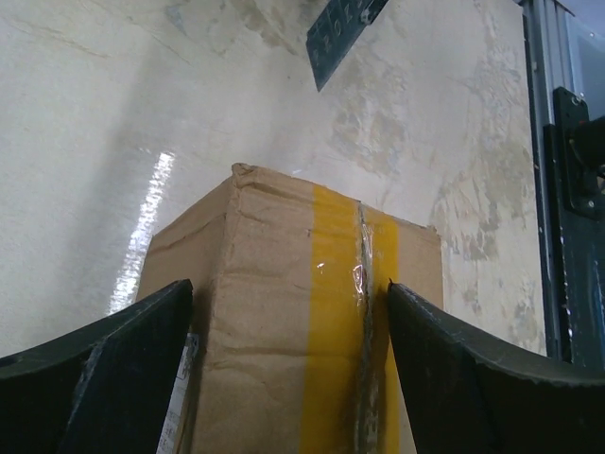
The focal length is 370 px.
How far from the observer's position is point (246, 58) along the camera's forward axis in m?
0.320

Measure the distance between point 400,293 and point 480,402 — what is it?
0.202ft

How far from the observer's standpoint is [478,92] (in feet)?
1.540

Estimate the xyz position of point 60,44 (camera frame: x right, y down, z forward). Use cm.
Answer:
(-17.2, -12.9, 25.3)

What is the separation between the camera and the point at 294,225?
13.6 cm

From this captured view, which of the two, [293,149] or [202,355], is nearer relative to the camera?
[202,355]

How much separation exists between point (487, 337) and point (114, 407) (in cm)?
9.3

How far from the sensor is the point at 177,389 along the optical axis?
0.121m

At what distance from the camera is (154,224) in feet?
0.829

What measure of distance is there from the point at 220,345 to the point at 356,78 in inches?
13.18

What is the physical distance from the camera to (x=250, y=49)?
32.4 cm

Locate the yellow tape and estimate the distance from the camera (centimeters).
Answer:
[326, 313], 13.3 centimeters

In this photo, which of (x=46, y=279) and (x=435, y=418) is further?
(x=46, y=279)

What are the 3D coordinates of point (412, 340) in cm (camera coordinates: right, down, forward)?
(3.2, 3.4, 11.4)

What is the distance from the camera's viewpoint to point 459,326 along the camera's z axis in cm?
9.8

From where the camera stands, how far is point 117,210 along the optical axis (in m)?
0.244

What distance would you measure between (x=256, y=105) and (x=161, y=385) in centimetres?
25.1

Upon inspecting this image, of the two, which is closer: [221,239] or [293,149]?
[221,239]
